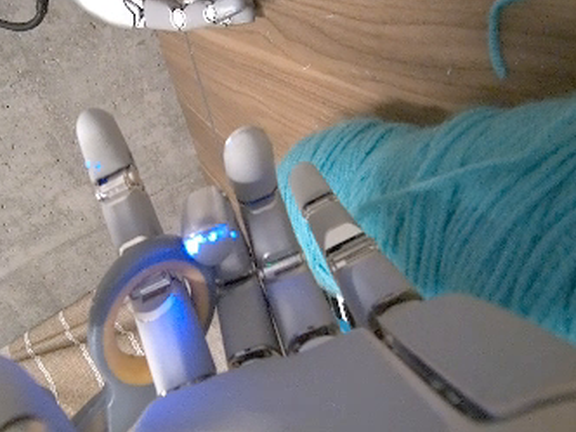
What's the camera depth reading for the spot at (98, 323)? Round it.
Answer:
The depth is 9 cm.
Which is nearer in depth, the spot at (162, 281) or the spot at (165, 150)?
Answer:
The spot at (162, 281) is the nearer one.
The spot at (40, 320) or the spot at (476, 203), which one's closer?
Answer:
The spot at (476, 203) is in front.
Guess how far the spot at (351, 191) is from the lens. Round it.
Answer:
I'd say 22 cm.
how far away is the spot at (92, 259) from the camera in this shot
Round it.
Answer:
94 cm, roughly.
